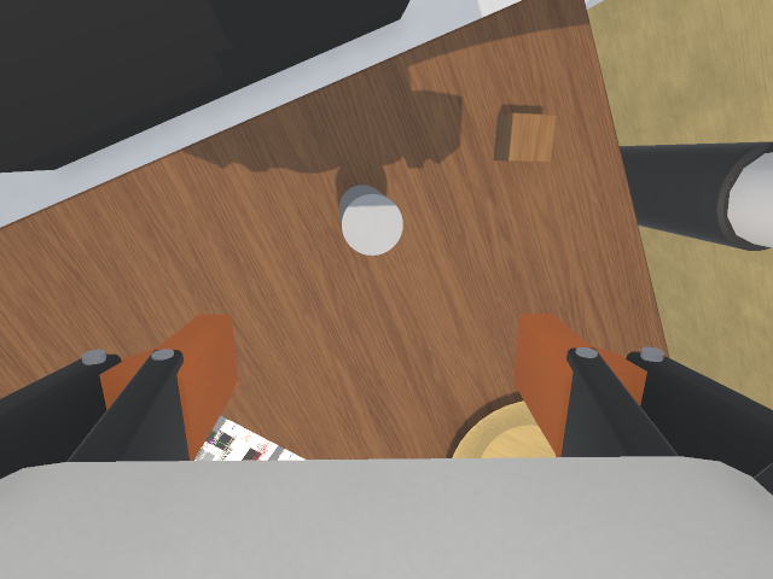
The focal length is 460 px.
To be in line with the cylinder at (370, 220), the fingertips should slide 0.004 metres to the left.
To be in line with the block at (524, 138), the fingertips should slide 0.107 metres to the right.
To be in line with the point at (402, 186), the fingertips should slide 0.021 metres to the right.
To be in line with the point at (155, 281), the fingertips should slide 0.174 metres to the left.
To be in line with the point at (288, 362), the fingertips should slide 0.076 metres to the left.
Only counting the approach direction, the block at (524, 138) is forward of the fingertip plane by 0.223 metres.
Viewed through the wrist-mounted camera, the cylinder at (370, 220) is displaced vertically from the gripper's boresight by 0.013 metres up.
